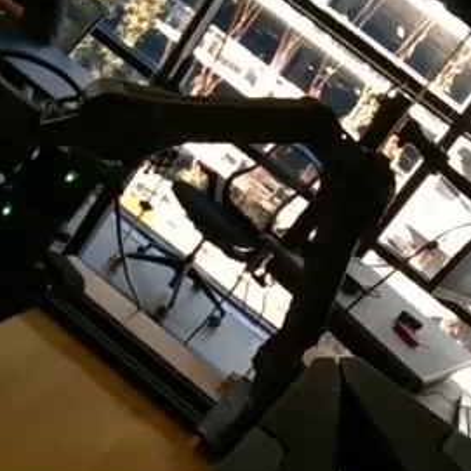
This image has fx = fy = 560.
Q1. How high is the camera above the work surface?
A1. It's 39.3 centimetres up.

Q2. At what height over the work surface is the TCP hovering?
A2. The drop is 35.5 centimetres.

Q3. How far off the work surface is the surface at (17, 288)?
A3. It's 10.9 centimetres up.

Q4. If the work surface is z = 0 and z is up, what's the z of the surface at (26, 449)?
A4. Its height is 0.0 centimetres.

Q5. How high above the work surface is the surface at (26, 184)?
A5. Its height is 21.8 centimetres.

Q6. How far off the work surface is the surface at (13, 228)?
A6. It's 18.0 centimetres up.

